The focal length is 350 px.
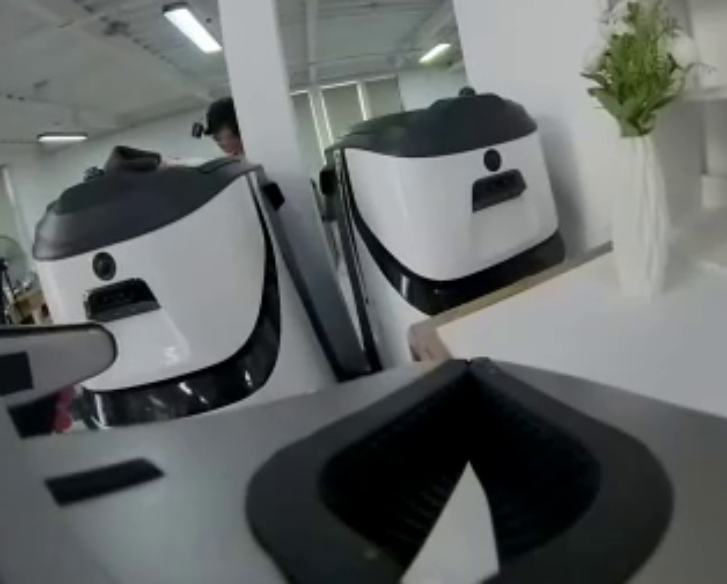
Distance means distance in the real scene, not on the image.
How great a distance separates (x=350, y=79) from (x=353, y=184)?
13.552ft

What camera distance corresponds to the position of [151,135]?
4.676 meters

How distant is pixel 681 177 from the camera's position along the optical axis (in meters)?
0.436

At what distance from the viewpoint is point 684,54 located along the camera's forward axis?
19.1 centimetres

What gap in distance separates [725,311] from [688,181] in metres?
0.343

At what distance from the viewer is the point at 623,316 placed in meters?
0.351

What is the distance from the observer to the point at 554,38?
0.688m

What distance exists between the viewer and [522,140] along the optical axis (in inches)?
29.27

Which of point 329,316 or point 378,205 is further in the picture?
point 329,316

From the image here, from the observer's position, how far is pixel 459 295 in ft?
2.657

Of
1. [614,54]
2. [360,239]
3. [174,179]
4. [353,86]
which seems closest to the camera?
[614,54]

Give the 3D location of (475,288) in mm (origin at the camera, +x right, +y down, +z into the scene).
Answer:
(261, -2, 811)

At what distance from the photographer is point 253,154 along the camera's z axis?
4.314 ft

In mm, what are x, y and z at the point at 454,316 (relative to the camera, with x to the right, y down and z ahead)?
(161, 47, 630)

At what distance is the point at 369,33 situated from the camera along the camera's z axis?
12.312ft

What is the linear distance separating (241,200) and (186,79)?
4.543 meters

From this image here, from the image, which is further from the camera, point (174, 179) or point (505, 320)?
point (174, 179)

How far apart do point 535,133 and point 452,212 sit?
1.123 feet

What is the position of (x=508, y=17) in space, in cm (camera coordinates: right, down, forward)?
(43.0, -88.7, 84.3)

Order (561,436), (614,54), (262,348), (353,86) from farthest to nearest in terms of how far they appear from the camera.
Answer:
(353,86)
(262,348)
(614,54)
(561,436)

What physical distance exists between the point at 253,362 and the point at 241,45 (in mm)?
1143

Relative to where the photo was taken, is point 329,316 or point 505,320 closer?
point 505,320

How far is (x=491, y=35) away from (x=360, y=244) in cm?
89.5
